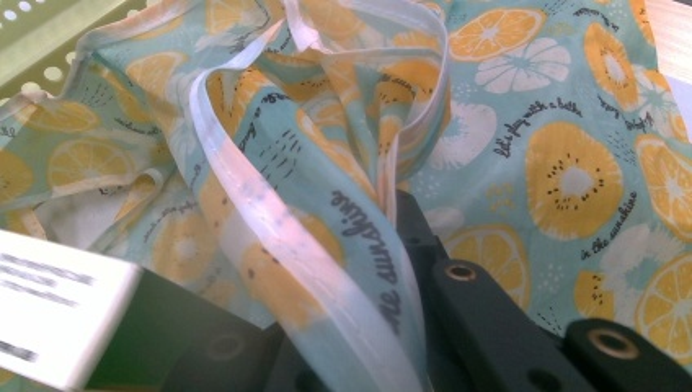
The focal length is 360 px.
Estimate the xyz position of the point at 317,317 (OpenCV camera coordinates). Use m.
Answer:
(-0.005, 0.021, 0.061)

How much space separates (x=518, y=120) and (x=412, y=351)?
13.1cm

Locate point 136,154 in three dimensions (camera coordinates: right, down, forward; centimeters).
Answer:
(-13.6, -2.7, 22.9)

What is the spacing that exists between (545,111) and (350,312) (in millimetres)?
145

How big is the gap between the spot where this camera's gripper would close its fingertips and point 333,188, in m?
0.030

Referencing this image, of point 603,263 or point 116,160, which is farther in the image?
point 116,160

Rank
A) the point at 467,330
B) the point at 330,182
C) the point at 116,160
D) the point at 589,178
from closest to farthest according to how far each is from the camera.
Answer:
the point at 467,330, the point at 330,182, the point at 589,178, the point at 116,160

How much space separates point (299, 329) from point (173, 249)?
0.187 meters

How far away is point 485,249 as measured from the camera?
156mm

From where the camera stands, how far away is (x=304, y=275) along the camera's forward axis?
6.5cm

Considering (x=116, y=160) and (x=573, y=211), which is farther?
(x=116, y=160)

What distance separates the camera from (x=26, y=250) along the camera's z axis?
7.0 centimetres

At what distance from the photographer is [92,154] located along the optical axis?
0.221m

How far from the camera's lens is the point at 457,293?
2.60 inches

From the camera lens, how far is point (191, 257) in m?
0.217

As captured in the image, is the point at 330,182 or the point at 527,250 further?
the point at 527,250

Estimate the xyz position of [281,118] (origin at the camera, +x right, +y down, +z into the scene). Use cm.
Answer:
(-1.8, -2.2, 9.9)

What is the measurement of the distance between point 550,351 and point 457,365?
0.060 ft

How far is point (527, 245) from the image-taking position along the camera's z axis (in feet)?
0.523

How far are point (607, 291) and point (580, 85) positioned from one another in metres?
0.098

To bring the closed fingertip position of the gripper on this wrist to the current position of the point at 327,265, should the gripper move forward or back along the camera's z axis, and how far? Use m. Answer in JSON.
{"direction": "back", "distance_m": 0.046}

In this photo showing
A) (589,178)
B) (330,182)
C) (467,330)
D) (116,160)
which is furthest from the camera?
(116,160)

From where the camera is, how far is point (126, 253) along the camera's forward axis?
22.1cm

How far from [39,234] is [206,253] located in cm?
10.1

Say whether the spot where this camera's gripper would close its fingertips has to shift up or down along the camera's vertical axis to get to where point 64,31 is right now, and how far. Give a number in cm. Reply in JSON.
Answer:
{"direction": "up", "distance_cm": 16.6}

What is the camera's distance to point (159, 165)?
234mm

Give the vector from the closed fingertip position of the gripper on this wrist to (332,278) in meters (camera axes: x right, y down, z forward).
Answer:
(-0.011, 0.009, -0.047)
